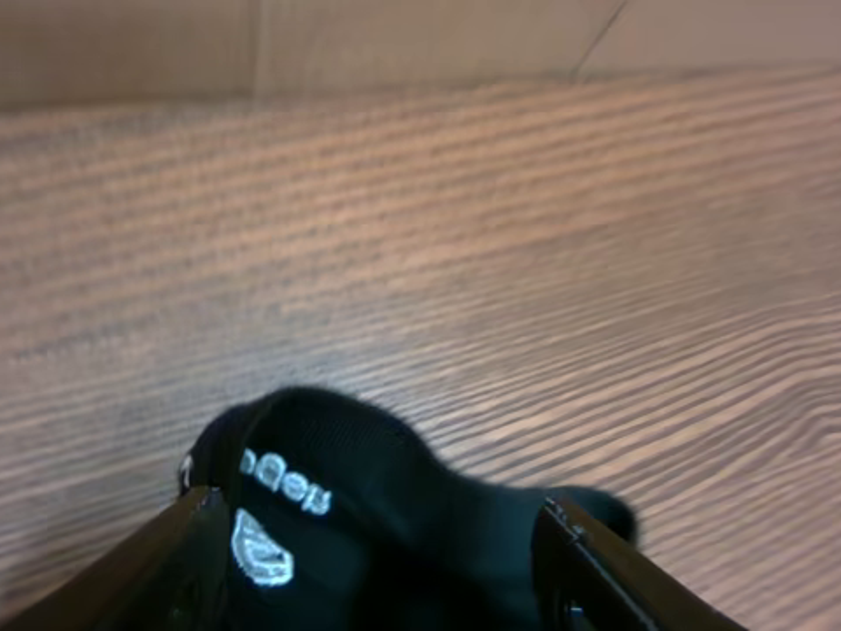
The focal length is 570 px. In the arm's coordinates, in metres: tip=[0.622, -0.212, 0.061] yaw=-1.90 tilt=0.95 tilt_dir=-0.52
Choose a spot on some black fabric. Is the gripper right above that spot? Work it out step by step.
Black fabric: at (412, 561)
Where the gripper would land: (327, 544)
Error right in the image ~ 0.021 m
Error up in the image ~ -0.003 m
Image right, in the arm's axes = (cos(yaw), sin(yaw)) = (cos(-1.90), sin(-1.90)) = (-0.323, -0.946)
Image up, in the arm's axes = (-sin(yaw), cos(yaw)) = (0.946, -0.323)
Move = error right * image right + error up * image up = 0.021 * (-0.323, -0.946) + (-0.003) * (0.946, -0.323) = (-0.010, -0.019) m
New position = tip + move = (0.622, -0.212) + (-0.010, -0.019) = (0.612, -0.231) m
Distance to move = sqrt((-0.010)**2 + (-0.019)**2) = 0.021 m
Lined up (within 0.02 m)? 0.021 >= 0.02, so no
